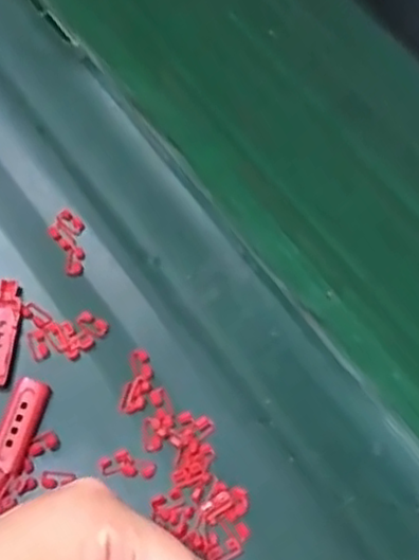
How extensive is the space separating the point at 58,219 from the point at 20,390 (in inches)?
3.63

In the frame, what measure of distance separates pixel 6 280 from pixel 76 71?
130 millimetres

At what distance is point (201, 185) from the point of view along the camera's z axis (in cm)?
39.6

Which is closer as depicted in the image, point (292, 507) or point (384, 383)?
point (292, 507)

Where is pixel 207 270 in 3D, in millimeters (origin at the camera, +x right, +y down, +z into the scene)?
(-1, -5, 372)

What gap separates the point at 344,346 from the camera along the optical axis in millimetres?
369

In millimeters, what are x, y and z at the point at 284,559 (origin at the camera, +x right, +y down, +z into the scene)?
(33, 124, 323)

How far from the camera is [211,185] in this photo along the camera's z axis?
0.396 metres

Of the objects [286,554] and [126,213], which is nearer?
[286,554]

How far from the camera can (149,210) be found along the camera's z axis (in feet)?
1.261

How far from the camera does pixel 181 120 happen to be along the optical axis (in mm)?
397

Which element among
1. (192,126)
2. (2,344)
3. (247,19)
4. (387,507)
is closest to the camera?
(387,507)

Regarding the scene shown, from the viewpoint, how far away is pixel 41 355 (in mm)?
353

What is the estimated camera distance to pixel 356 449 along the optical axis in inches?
13.07

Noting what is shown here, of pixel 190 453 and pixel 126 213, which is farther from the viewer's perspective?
pixel 126 213

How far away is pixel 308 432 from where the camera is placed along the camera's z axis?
33.8 centimetres

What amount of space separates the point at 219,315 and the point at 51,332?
0.082 meters

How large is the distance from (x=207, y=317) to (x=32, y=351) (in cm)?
8.7

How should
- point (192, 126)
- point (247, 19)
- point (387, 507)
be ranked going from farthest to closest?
point (247, 19), point (192, 126), point (387, 507)

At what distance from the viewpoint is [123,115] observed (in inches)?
16.02

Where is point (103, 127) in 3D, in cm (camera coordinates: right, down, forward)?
(-5.7, -8.1, 40.0)

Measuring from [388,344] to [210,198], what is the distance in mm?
119

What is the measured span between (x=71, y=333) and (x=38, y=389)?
32mm
